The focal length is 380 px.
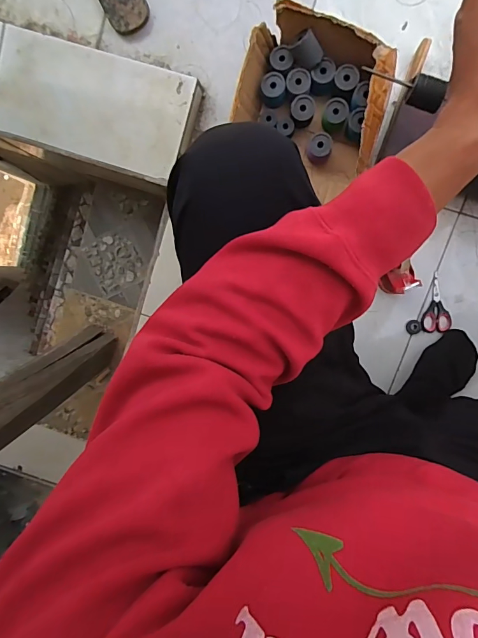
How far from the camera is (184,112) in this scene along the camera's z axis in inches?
29.11

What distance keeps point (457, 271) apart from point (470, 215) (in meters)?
0.110

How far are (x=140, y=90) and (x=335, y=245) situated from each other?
2.163ft

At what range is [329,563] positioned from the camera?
0.758 ft

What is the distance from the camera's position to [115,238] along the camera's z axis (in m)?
1.000

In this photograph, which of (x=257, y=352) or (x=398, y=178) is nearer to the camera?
(x=398, y=178)

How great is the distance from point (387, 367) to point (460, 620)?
2.100ft

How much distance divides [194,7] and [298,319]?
78.7cm

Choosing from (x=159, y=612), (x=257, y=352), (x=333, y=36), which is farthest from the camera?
(x=333, y=36)

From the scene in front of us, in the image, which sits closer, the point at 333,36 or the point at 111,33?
the point at 333,36

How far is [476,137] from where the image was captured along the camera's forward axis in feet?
0.828

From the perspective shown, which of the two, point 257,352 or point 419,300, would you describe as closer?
point 257,352

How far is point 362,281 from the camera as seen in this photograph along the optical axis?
0.944 feet

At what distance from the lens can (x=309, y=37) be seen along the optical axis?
670 millimetres

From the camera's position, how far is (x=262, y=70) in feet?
2.363

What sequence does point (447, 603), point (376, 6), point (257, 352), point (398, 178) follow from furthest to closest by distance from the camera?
point (376, 6), point (257, 352), point (398, 178), point (447, 603)

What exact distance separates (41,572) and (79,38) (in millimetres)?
964

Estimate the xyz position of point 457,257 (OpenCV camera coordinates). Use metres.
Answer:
(0.434, -0.122, 0.765)

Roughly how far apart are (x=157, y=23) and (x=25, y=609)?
94.5 cm

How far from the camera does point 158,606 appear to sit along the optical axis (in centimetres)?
16.9

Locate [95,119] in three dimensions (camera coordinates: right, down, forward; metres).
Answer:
(-0.281, -0.391, 0.754)

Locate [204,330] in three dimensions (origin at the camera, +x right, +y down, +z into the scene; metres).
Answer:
(-0.026, 0.009, 0.289)

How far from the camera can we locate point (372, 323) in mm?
784
